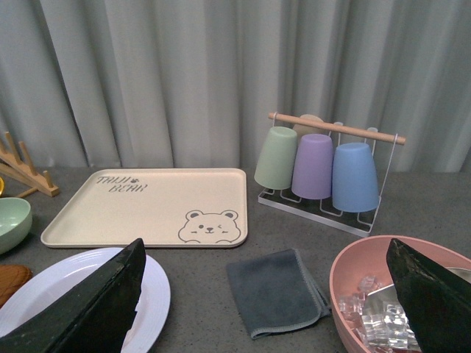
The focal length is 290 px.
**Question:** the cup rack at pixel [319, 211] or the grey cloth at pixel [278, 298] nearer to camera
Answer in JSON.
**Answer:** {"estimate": "grey cloth"}

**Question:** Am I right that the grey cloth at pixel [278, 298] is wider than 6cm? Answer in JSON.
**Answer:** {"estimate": true}

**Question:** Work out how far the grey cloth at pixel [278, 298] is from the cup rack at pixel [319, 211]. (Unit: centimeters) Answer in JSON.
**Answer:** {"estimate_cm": 23.3}

